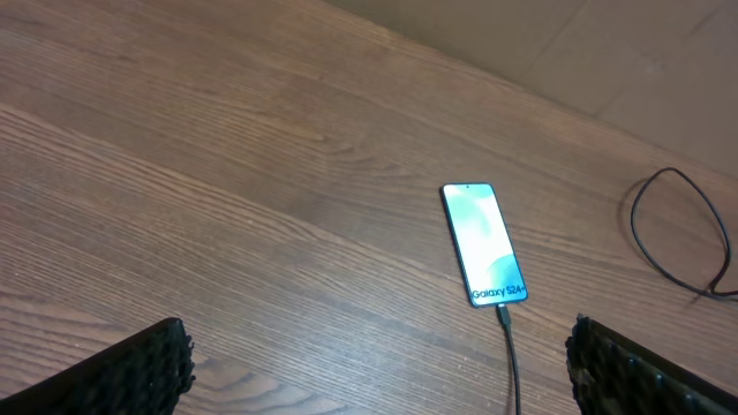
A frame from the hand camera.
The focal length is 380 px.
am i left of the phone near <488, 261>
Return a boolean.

true

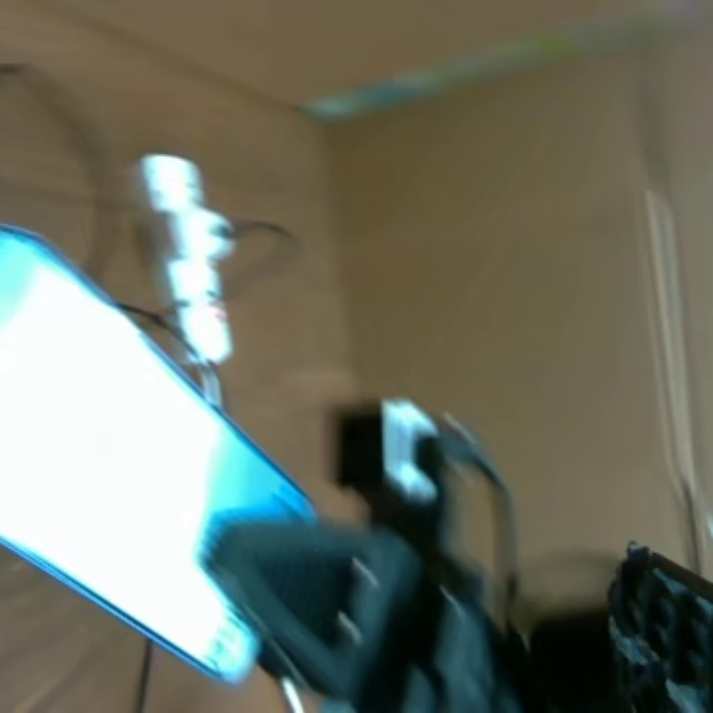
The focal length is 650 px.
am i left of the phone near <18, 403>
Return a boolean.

false

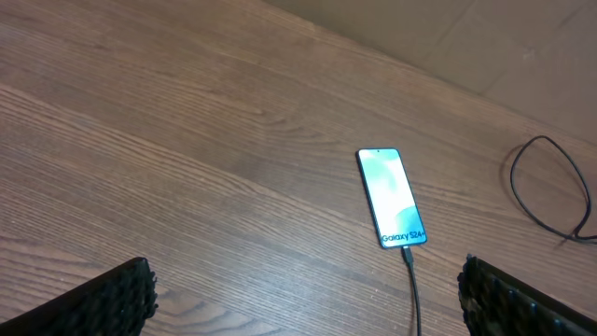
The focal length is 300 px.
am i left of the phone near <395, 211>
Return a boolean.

true

